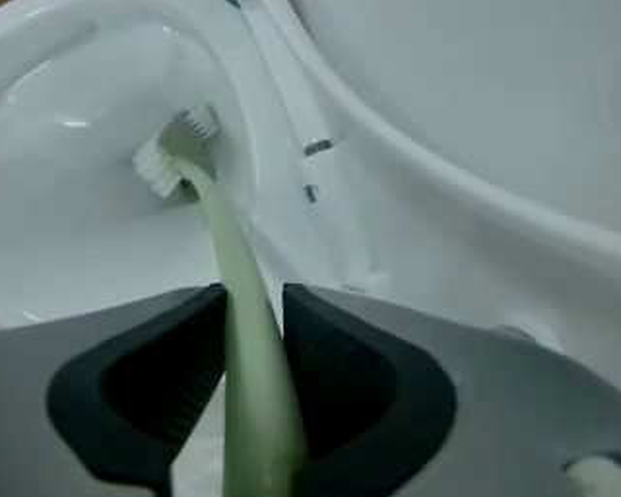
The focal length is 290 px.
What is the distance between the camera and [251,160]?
19.0cm

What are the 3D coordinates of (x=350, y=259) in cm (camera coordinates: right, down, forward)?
(2.0, 0.6, 15.8)

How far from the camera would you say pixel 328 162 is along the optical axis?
5.77 inches

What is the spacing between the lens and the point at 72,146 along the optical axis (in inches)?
9.86

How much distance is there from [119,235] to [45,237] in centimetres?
7.9

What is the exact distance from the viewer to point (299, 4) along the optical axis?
93 millimetres

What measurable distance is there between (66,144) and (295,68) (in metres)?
0.280

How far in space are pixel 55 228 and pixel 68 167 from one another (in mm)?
71

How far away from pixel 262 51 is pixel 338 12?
0.098 meters

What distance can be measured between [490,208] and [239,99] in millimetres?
174

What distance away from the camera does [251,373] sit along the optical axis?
10.5 centimetres

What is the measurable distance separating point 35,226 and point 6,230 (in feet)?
0.110

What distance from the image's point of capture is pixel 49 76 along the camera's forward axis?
0.631 ft

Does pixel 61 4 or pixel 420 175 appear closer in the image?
pixel 420 175

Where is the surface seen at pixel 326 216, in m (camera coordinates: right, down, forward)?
(0.009, -0.017, 0.160)

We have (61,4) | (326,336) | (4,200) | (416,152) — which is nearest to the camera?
(416,152)

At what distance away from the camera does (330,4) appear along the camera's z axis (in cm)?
8.3

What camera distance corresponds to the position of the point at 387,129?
7.7cm

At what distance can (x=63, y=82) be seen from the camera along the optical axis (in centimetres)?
20.4

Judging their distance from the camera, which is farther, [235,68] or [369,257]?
[235,68]

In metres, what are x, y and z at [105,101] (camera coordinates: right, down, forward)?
(-0.226, -0.149, 0.245)

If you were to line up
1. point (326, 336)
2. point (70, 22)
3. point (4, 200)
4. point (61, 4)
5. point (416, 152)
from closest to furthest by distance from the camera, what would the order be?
point (416, 152) → point (326, 336) → point (61, 4) → point (70, 22) → point (4, 200)

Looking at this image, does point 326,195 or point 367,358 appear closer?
point 367,358
